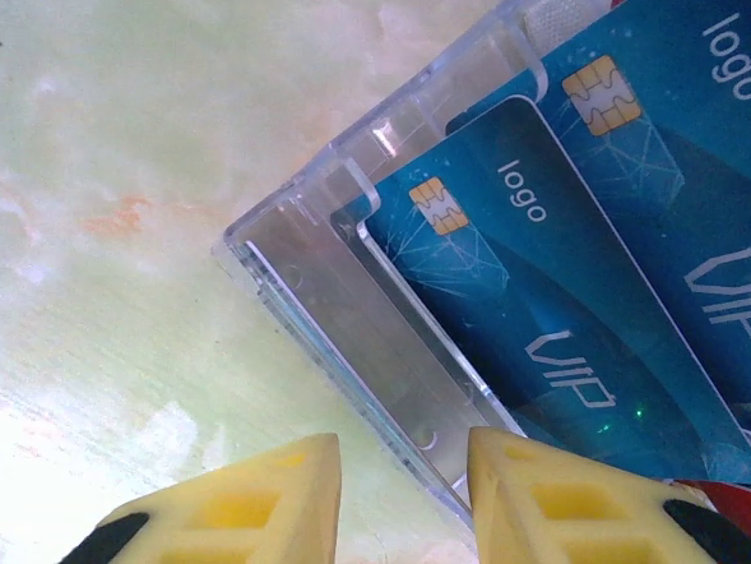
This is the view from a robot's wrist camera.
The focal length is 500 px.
To shove the credit cards near (556,322) toward the middle of the image, which side of it do you press on, left or right?
Right.
If the photo is rotated 180 degrees, on which side of the credit cards near (556,322) does the red card near (742,513) appear, left or right?
Left.
Going from the bottom of the image toward the top, which do you get to later: the credit cards near (556,322) or the red card near (742,513)?
The credit cards.
